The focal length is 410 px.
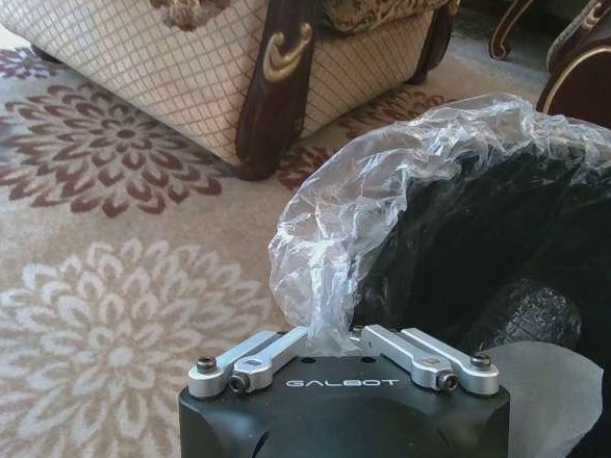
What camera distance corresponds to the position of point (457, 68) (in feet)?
5.30

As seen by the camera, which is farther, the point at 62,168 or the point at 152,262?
the point at 62,168

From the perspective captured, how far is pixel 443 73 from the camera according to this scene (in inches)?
61.10

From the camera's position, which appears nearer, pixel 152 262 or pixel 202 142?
pixel 152 262

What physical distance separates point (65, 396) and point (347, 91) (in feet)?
2.76

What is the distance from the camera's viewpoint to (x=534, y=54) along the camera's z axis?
191.2cm

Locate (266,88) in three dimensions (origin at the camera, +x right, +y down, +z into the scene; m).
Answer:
(-0.069, -0.250, 0.729)

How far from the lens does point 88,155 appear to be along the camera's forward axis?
34.29 inches

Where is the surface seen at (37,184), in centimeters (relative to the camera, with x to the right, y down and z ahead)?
(-51.5, -8.5, 78.4)

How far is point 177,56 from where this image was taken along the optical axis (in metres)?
0.77

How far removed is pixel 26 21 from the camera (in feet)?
3.29

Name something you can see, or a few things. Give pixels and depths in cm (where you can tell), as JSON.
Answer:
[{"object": "round black trash bin", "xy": [524, 244]}, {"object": "carved dark wooden leg", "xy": [274, 75], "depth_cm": 71.8}, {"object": "crinkly clear plastic liner", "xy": [389, 191]}, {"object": "floral beige carpet", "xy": [108, 294], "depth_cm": 63.0}]

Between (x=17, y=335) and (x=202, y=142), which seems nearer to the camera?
(x=17, y=335)

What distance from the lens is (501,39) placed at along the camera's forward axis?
1.77m

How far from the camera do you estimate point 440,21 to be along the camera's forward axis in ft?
4.10

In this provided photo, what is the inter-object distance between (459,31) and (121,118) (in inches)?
68.38

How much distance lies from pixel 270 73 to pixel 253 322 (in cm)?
42.2

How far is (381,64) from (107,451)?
1.02 m
